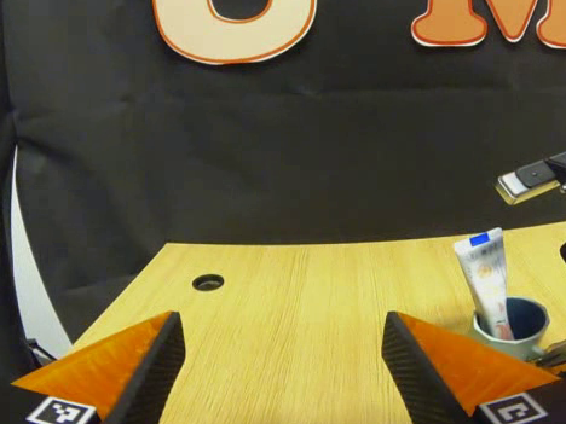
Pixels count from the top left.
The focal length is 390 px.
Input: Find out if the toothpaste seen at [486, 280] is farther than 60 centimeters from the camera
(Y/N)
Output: N.
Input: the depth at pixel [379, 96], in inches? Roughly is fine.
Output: The camera is 25 inches from pixel [379, 96].
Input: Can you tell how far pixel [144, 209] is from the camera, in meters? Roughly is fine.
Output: Estimated at 0.81 meters.
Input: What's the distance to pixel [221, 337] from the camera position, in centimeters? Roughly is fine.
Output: 55 centimeters, roughly.
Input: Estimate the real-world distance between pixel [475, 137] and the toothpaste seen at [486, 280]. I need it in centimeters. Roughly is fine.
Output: Around 39 centimeters, point to point.
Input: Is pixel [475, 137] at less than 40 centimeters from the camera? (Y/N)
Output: N.
